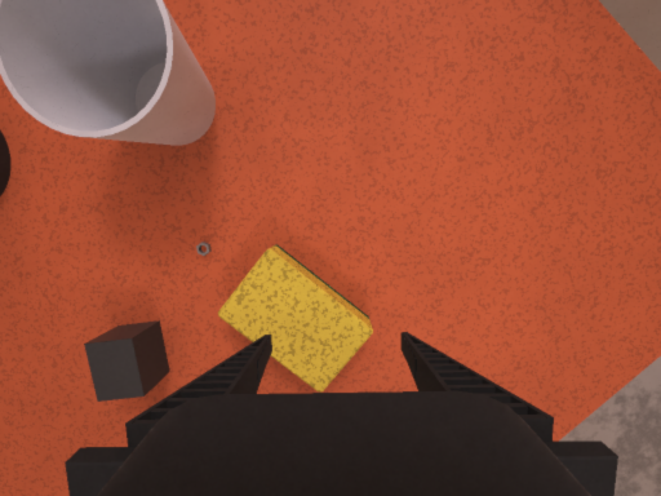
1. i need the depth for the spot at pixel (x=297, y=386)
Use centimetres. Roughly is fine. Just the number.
27
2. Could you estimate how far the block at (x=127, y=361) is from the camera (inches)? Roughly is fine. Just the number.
9
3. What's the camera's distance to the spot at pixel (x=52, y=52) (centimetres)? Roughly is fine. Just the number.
18
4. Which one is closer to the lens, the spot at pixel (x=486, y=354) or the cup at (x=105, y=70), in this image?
cup at (x=105, y=70)
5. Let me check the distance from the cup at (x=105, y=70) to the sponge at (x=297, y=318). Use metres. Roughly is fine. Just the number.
0.21
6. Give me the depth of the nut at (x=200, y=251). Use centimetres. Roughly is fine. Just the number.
26
